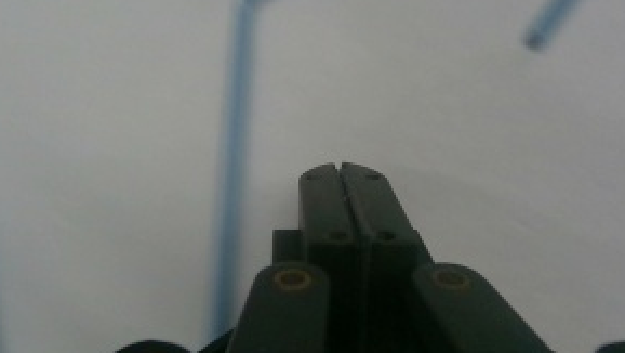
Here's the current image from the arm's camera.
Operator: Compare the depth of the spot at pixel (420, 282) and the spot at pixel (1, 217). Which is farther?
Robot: the spot at pixel (1, 217)
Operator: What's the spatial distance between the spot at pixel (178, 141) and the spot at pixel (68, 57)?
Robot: 4.8 centimetres
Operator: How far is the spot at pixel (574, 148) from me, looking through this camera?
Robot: 12.4 centimetres
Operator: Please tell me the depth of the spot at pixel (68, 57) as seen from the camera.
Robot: 14.2 centimetres
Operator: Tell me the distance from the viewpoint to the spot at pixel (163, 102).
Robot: 13.4 centimetres
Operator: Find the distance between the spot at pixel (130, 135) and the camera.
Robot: 13.3 centimetres
